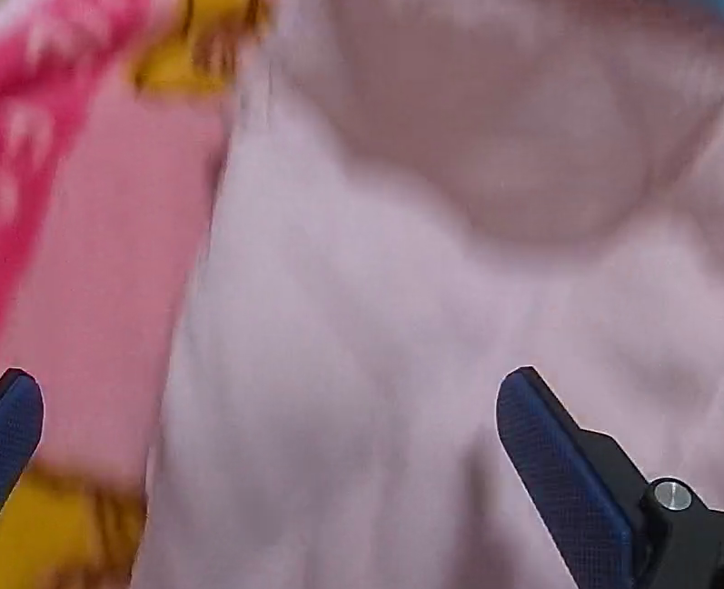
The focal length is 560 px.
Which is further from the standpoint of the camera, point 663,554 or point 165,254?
point 165,254

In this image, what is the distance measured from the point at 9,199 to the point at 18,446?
0.191m

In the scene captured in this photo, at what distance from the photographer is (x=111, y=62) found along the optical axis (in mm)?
314

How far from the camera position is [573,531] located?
8.7cm

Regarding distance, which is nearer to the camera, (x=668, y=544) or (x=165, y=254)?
(x=668, y=544)

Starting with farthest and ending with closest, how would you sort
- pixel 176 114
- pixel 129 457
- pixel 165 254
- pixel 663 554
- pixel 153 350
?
1. pixel 176 114
2. pixel 165 254
3. pixel 153 350
4. pixel 129 457
5. pixel 663 554

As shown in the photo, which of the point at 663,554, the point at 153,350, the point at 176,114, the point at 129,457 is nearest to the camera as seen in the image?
the point at 663,554

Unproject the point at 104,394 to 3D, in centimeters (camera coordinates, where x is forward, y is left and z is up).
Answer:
(19.7, 9.8, -4.1)

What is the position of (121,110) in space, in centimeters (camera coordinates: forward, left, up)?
(29.5, 14.1, 10.8)

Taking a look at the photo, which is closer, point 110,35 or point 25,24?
point 25,24

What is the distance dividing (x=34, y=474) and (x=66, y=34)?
0.265 meters

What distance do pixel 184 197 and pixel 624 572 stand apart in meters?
0.257

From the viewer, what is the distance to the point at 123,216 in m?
0.251

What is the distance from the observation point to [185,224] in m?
0.262

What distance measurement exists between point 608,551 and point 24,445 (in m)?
0.107

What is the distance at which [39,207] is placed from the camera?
23.6 centimetres

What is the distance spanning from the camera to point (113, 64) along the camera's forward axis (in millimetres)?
314

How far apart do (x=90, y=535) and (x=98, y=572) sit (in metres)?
0.014

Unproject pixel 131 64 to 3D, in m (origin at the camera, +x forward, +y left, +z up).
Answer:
(0.321, 0.149, 0.149)

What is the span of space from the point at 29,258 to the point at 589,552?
24.0cm

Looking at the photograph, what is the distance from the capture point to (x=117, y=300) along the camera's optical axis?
22.4cm

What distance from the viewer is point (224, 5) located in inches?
14.61

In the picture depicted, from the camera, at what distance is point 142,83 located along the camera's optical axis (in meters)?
0.314
